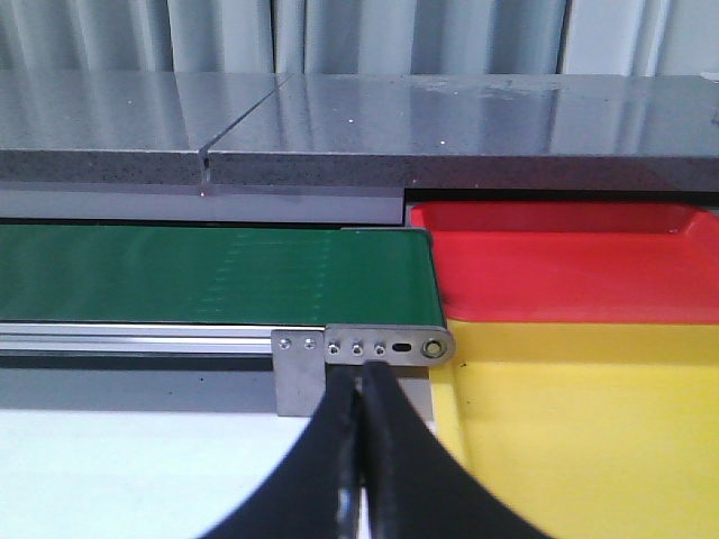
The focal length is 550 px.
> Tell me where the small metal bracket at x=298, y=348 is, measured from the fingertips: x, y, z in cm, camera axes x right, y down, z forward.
-3.9, 2.6, 22.9
